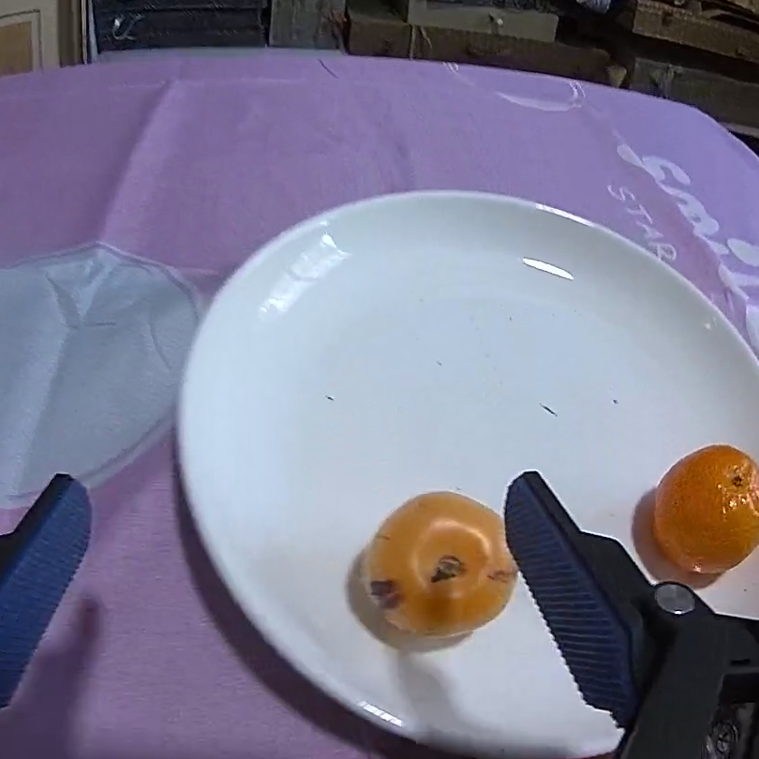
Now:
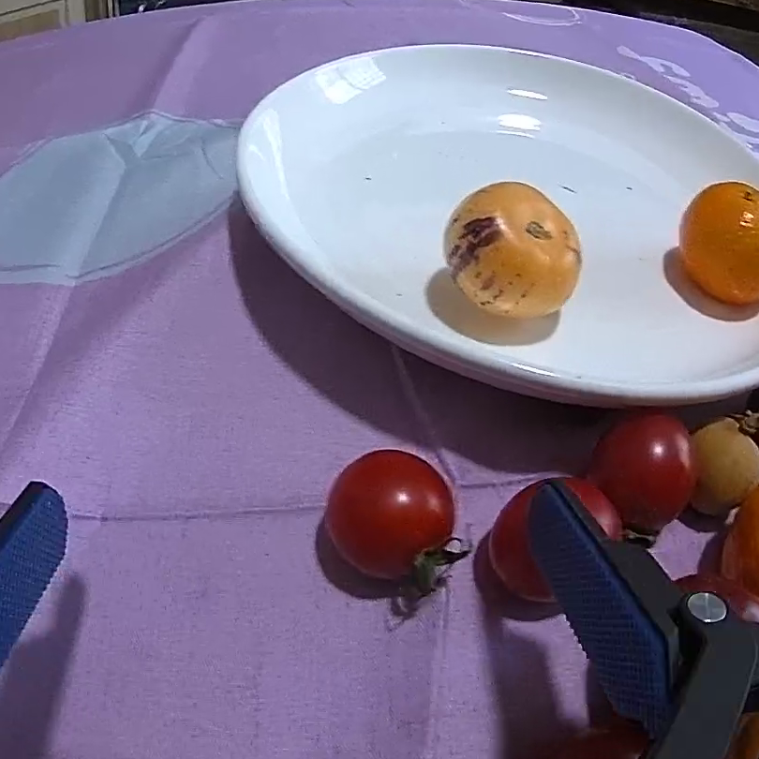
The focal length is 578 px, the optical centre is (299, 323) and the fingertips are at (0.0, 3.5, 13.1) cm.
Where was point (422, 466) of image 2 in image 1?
out of view
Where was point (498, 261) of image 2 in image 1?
[411, 610]
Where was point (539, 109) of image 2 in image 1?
[530, 280]
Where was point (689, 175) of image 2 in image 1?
[685, 376]
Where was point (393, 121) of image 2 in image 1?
[357, 308]
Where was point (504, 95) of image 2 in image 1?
[490, 261]
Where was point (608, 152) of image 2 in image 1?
[597, 341]
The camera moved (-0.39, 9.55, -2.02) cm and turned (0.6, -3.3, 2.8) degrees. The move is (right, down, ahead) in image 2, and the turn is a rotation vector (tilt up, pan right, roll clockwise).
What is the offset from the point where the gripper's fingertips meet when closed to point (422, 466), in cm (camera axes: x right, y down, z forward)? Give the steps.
Match in image 1: out of view, so can't triangulate
Depth by eye ≈ 12.9 cm
Right of the camera ≈ 2.9 cm
Down from the camera ≈ 3.3 cm
From the fingertips = (right, down, depth) − fingertips = (2.9, 3.3, 12.9) − (0.0, 3.5, 13.1) = (2.9, -0.2, -0.2) cm
Between the fingers? maybe
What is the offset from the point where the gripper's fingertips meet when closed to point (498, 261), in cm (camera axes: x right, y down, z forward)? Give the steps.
Match in image 1: (411, 610)
Lens distortion: too large to triangulate
Depth by eye ≈ 15.9 cm
Right of the camera ≈ 5.7 cm
Down from the camera ≈ -1.8 cm
From the fingertips = (right, down, depth) − fingertips = (5.7, -1.8, 15.9) − (0.0, 3.5, 13.1) = (5.7, -5.3, 2.8) cm
Between the fingers? no
